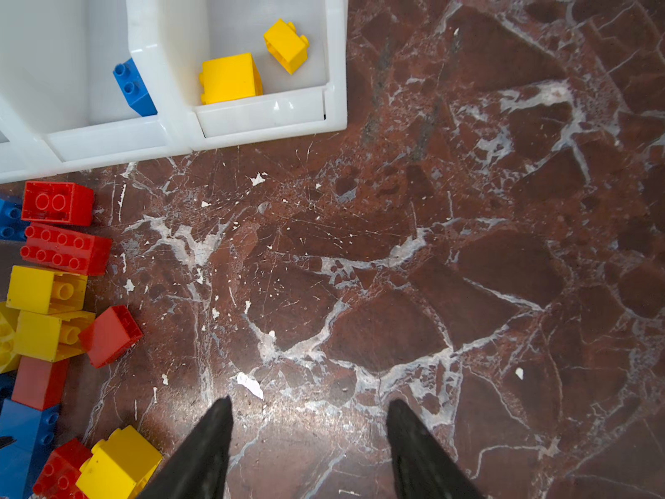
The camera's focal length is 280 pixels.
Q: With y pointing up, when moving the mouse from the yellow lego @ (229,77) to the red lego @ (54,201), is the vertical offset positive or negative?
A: negative
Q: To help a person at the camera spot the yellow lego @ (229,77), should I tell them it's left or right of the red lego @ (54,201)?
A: right
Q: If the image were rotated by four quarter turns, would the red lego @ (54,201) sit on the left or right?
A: left
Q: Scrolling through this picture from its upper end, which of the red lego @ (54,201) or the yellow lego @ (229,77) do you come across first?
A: the yellow lego
